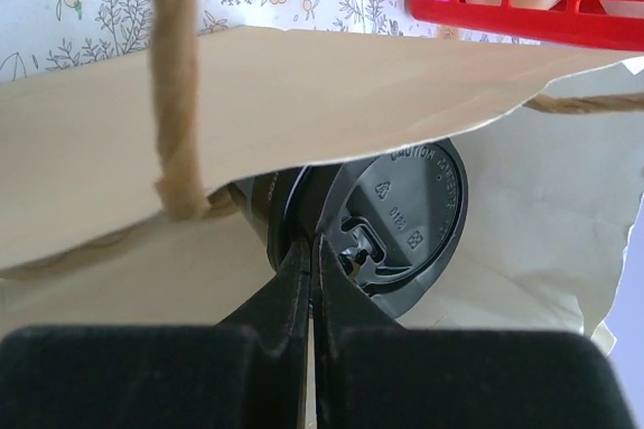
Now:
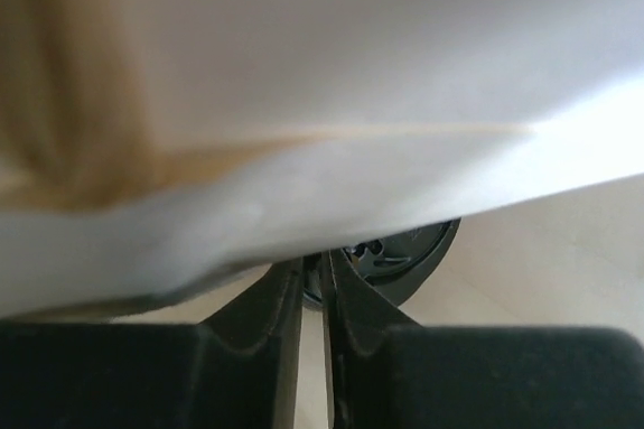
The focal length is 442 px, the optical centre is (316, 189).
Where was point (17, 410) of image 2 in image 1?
on the gripper
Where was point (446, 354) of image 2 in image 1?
on the gripper
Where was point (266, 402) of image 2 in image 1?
on the gripper
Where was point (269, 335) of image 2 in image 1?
on the gripper
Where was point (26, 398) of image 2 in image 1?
on the gripper
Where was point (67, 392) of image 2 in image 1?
on the gripper
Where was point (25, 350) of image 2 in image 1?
on the gripper
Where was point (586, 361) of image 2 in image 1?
on the gripper
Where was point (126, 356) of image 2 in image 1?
on the gripper
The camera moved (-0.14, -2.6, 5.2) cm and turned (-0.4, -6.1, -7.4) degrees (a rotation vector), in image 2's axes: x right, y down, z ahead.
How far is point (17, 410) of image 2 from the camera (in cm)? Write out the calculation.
Same point in image 1: it moves with the camera, so can't triangulate
Depth ≈ 3.0 cm
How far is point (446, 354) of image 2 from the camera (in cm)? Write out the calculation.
Same point in image 1: it moves with the camera, so can't triangulate
Depth ≈ 3.3 cm
